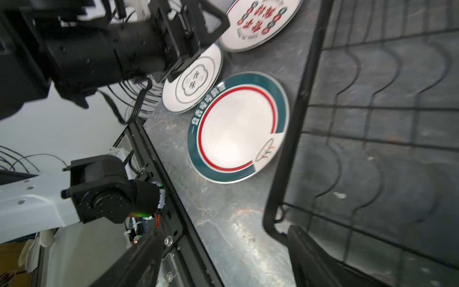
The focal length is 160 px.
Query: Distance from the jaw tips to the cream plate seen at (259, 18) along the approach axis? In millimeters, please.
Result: 394mm
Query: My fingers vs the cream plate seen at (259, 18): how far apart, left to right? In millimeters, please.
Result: 76mm right
